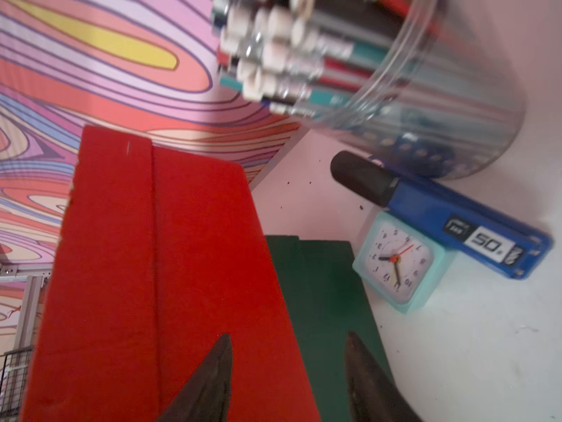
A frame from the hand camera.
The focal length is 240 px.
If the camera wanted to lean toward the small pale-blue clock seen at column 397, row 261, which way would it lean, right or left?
right
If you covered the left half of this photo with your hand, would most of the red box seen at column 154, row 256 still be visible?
no
